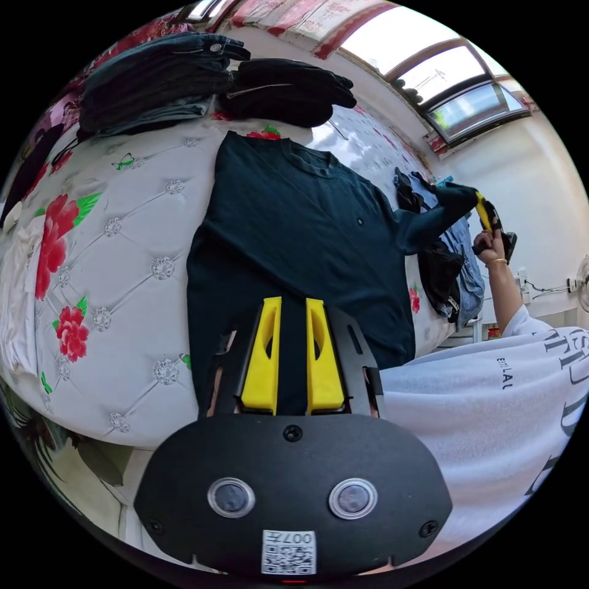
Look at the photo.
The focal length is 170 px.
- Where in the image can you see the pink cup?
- I'd need a view that shows the pink cup, and this one doesn't.
- How far from the camera would you say the green shirt at column 294, row 239 is?
- The depth of the green shirt at column 294, row 239 is 263 mm.
- Say the depth of the spot at column 298, row 318.
- The photo places the spot at column 298, row 318 at a depth of 243 mm.
